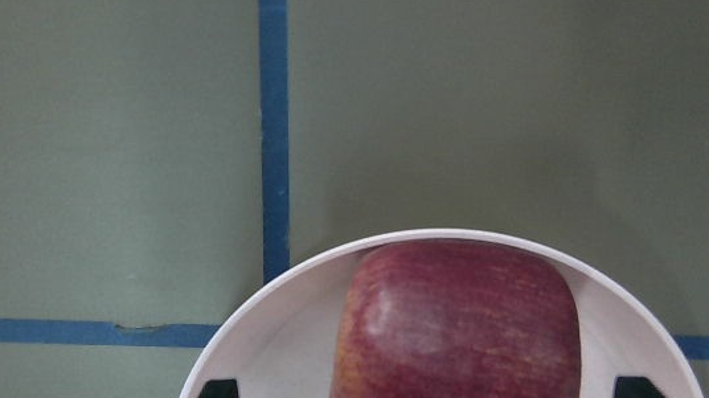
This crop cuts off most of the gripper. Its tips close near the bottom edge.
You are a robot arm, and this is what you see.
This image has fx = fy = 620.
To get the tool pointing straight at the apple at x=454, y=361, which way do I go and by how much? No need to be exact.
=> Right: 1 cm; up: 1 cm
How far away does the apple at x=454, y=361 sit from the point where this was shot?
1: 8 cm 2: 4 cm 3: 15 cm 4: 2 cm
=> 3
